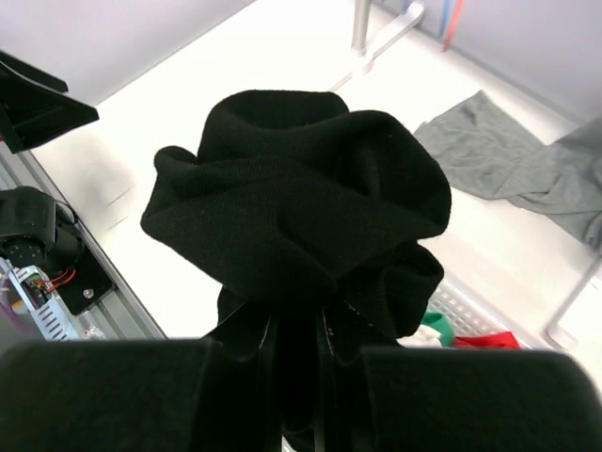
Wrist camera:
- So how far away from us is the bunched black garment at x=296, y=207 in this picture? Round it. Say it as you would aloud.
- Ten centimetres
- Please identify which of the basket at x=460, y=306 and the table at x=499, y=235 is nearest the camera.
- The basket
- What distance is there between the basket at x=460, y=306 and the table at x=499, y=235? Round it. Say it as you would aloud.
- Nineteen centimetres
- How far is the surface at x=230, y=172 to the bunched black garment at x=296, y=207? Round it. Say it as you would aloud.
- Two centimetres
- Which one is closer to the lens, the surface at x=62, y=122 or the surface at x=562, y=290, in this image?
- The surface at x=62, y=122
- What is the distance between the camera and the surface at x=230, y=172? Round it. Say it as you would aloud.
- Eleven centimetres
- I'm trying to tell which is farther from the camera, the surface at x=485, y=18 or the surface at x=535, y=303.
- The surface at x=485, y=18
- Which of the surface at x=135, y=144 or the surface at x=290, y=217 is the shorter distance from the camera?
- The surface at x=290, y=217
